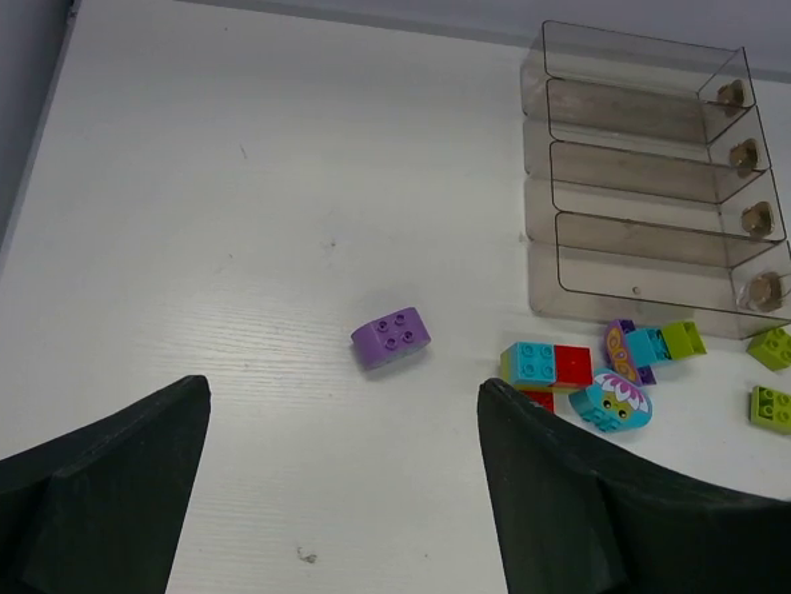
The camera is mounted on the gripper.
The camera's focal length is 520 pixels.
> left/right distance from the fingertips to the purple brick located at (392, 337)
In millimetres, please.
Right 32 mm.
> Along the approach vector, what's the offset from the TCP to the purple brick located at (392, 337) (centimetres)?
Approximately 18.4 cm.
